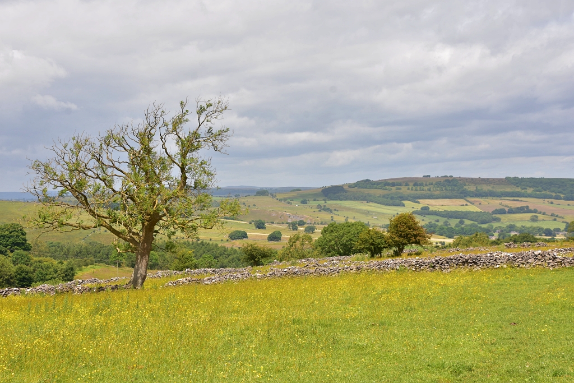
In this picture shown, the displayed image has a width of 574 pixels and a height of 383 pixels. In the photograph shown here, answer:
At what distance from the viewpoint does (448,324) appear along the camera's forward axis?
15164mm

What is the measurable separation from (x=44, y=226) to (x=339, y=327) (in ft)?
62.3

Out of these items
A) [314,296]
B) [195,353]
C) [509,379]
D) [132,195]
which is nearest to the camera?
[509,379]

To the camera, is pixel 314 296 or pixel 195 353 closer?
pixel 195 353

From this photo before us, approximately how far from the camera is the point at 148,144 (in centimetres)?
2609

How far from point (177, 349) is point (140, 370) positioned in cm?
164

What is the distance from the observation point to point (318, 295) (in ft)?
69.0

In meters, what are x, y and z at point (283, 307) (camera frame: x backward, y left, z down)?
(-18.33, 0.17, 5.44)

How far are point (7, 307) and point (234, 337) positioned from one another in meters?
13.2

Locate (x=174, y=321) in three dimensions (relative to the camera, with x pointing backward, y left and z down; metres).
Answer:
(-15.79, 4.56, 5.26)

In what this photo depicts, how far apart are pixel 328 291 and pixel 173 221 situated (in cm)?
1098

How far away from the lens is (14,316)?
55.3ft

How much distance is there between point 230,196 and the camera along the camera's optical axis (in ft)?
102

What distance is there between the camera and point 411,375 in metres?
11.0

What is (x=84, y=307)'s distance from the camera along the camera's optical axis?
18.5 m

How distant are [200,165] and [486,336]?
1965 cm

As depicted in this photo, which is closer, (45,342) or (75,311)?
(45,342)

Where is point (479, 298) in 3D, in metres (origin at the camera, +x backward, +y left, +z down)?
(-18.83, -9.28, 5.13)

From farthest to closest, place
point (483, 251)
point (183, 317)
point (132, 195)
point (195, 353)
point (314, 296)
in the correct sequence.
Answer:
point (483, 251), point (132, 195), point (314, 296), point (183, 317), point (195, 353)

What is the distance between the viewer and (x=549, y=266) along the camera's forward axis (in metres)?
26.3

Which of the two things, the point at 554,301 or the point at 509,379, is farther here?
the point at 554,301

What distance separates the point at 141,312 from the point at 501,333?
14457 mm

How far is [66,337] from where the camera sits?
13.4m
